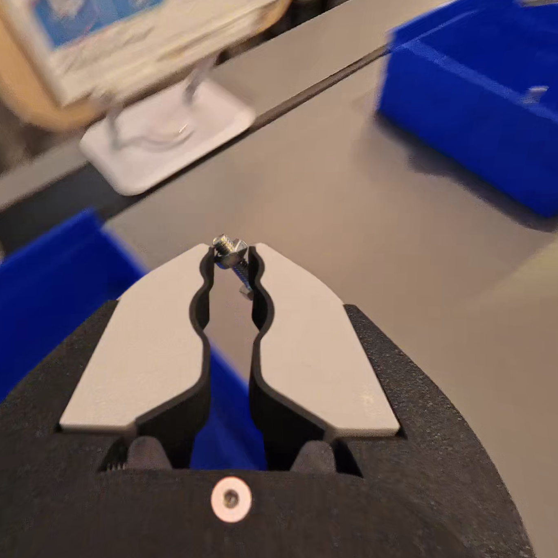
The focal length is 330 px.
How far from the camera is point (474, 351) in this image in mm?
342

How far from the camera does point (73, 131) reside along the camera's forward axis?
4.923 ft

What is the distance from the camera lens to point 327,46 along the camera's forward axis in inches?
23.13

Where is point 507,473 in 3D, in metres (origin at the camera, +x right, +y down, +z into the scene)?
(0.176, 0.152, 0.296)

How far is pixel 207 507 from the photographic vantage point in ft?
0.160

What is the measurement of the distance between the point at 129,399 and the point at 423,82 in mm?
494

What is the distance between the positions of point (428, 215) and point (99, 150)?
1.476 ft

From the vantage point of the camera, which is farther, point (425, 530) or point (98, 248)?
point (98, 248)

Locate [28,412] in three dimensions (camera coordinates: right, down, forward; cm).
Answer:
(-4.9, 2.6, 5.9)

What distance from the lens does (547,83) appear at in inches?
20.02

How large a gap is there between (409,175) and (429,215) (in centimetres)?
6.5

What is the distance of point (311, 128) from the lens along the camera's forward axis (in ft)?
1.586

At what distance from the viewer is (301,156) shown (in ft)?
1.500

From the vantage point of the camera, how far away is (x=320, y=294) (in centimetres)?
10.2

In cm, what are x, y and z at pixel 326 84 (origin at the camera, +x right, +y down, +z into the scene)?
(7.1, -31.7, 53.5)

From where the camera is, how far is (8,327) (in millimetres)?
273

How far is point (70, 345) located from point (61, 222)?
398 mm

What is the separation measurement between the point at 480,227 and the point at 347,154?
18.3cm

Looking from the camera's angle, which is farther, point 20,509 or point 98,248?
point 98,248

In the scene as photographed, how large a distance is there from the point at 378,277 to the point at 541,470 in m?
0.198
